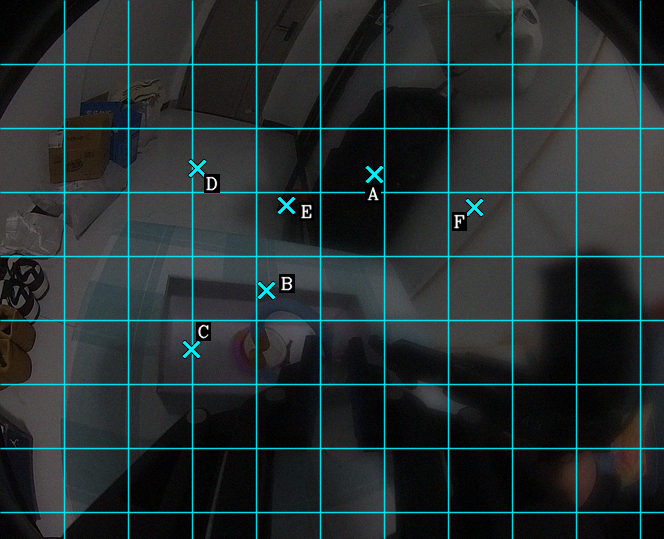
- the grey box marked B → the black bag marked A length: 35 cm
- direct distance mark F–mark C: 47 cm
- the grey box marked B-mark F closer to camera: the grey box marked B
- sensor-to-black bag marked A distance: 46 cm
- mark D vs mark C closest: mark C
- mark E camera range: 114 cm
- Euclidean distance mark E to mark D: 57 cm
